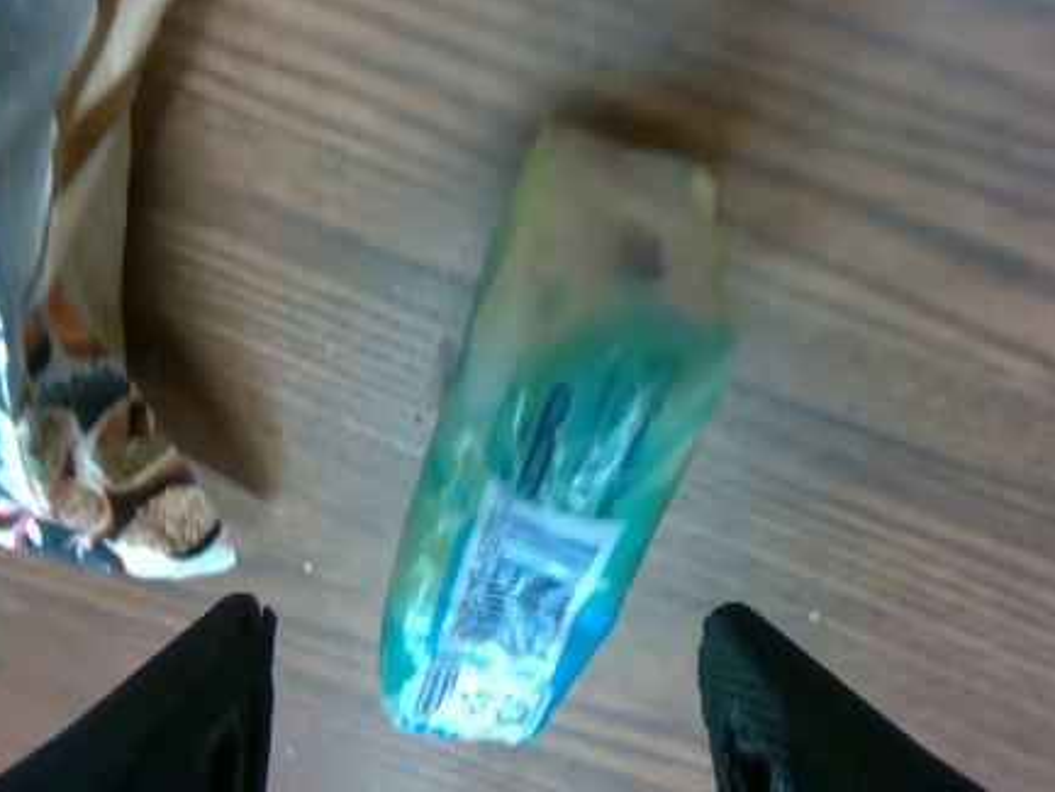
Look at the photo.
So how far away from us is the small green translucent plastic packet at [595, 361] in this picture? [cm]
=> Close to 7.9 cm.
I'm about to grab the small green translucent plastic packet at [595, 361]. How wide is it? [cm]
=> My estimate is 2.8 cm.
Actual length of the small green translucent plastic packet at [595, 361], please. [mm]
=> Around 86 mm, longest side.
